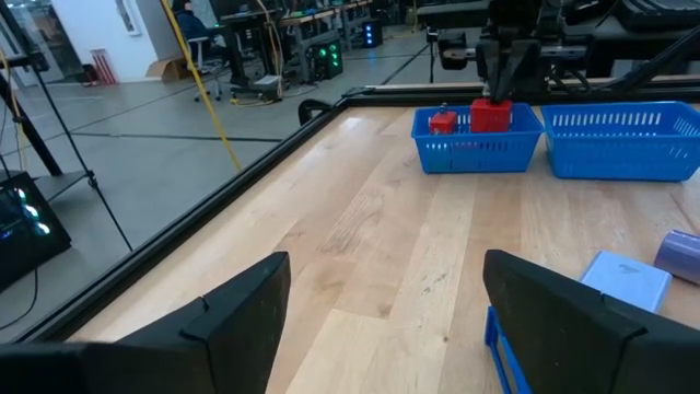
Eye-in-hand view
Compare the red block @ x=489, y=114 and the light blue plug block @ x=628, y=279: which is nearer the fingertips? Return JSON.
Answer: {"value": "light blue plug block"}
